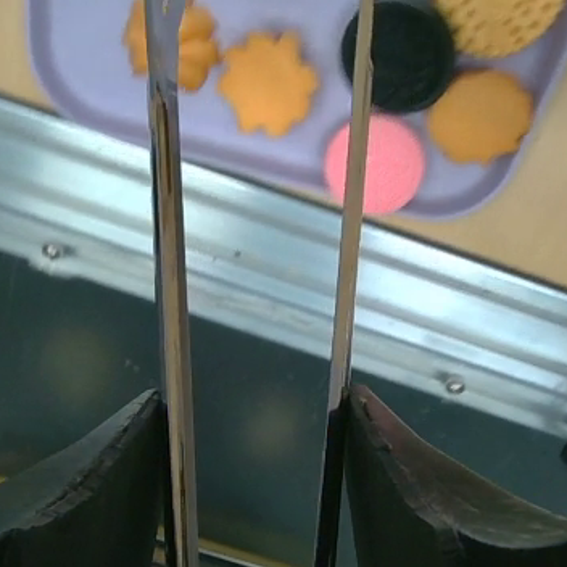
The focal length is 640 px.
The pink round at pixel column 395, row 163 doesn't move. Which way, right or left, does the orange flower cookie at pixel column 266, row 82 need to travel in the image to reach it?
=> right
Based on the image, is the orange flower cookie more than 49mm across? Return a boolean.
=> false
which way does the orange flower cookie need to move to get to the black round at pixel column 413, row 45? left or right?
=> right
